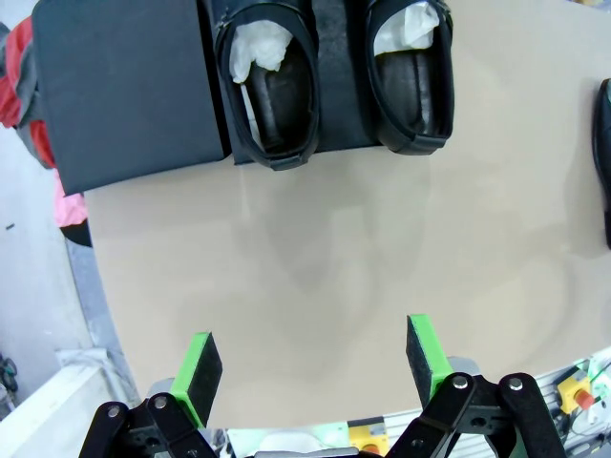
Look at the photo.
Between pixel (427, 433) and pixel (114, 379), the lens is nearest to pixel (427, 433).
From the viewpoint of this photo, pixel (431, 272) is 41.7 cm away.
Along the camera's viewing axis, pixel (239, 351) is 44.3 cm out.
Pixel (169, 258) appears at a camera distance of 42.2 cm.
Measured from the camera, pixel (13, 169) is 133.2 cm away.
